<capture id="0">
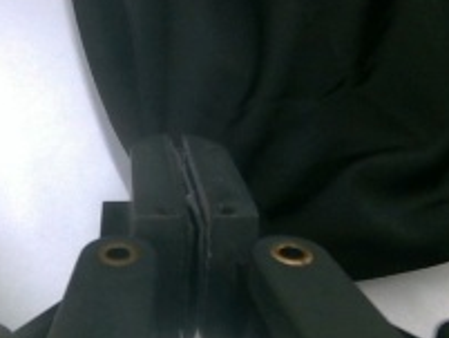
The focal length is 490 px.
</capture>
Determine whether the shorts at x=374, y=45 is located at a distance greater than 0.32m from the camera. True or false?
false
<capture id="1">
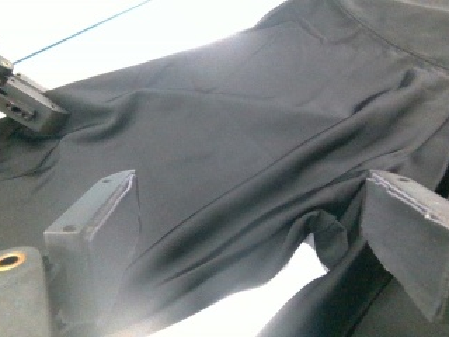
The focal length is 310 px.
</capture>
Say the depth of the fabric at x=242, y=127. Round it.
0.21m
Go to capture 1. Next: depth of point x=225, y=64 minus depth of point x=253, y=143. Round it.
0.06m
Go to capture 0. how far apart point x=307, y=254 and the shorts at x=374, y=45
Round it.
0.09m
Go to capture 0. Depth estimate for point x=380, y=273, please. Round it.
0.10m
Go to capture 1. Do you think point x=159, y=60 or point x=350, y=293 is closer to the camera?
point x=350, y=293
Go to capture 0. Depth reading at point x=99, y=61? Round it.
0.13m
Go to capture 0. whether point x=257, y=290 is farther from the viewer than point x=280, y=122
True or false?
false
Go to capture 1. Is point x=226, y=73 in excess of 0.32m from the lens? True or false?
false
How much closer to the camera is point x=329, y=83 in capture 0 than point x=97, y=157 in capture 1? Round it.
0.07m
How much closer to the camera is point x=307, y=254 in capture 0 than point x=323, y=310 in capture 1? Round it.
0.06m
